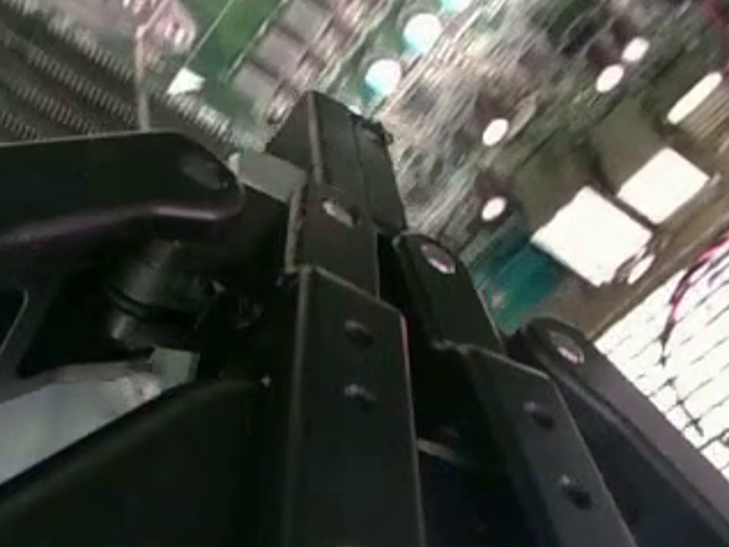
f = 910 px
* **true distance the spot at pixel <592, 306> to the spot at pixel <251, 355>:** 0.15 m
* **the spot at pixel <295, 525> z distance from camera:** 0.07 m
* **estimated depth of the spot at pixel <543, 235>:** 0.22 m
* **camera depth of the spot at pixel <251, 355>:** 0.10 m
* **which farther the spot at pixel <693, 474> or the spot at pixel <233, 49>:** The spot at pixel <233, 49>
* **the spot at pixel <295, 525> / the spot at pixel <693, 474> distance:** 0.06 m
